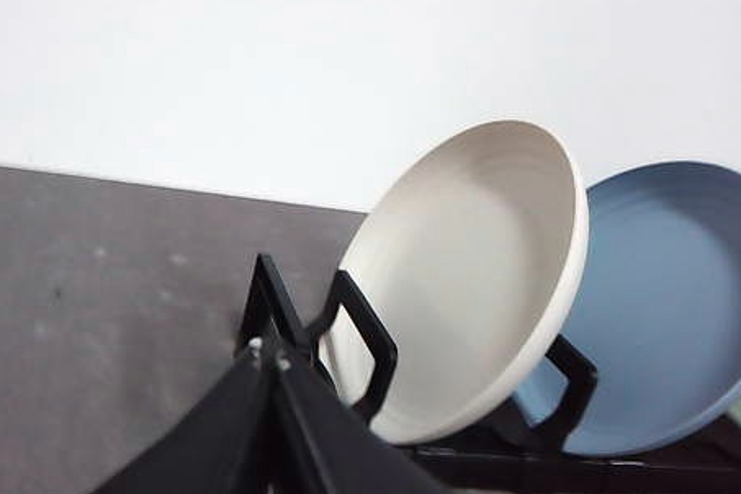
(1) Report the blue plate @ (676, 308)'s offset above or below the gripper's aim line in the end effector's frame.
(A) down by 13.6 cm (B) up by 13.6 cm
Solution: A
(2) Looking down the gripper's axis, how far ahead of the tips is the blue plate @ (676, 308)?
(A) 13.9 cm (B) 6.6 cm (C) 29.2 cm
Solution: C
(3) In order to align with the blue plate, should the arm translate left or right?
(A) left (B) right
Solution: B
